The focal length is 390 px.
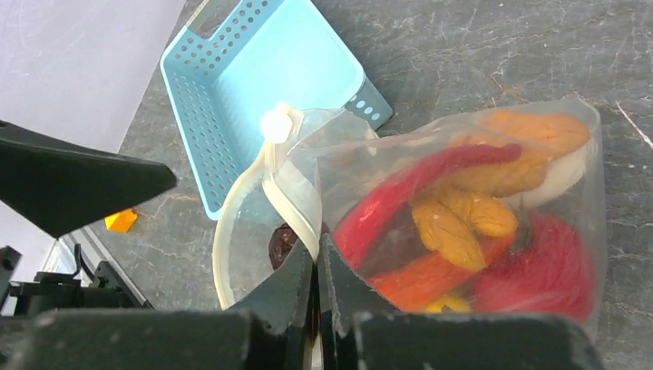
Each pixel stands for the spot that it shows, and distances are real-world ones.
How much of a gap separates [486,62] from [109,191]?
324 mm

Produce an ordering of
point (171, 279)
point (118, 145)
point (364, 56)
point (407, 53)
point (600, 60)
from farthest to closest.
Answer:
point (118, 145), point (171, 279), point (364, 56), point (407, 53), point (600, 60)

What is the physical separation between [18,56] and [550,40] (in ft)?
2.507

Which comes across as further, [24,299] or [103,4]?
[103,4]

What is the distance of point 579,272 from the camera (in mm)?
247

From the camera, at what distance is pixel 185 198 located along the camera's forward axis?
56.7 centimetres

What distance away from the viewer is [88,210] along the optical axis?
19.8 cm

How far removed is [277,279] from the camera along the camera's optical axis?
0.319ft

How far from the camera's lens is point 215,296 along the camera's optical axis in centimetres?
47.8

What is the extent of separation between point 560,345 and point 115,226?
2.257 feet

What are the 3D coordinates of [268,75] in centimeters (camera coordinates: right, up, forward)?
(-7.8, 14.6, 52.7)

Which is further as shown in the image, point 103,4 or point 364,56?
point 103,4

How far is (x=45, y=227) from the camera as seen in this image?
19.8 centimetres

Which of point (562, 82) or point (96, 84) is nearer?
point (562, 82)

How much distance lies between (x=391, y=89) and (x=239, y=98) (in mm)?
234

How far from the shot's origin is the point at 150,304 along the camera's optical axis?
54.8 centimetres

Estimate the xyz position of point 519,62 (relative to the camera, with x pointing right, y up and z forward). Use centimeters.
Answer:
(16.6, 10.6, 34.2)

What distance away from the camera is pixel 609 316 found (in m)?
0.261

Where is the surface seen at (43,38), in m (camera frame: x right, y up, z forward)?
(-0.476, 0.247, 0.654)

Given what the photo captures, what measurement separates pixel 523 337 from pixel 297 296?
61 mm

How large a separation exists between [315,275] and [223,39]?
518 millimetres

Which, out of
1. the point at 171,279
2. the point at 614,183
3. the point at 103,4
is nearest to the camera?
the point at 614,183

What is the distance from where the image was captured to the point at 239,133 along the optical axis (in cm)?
52.9
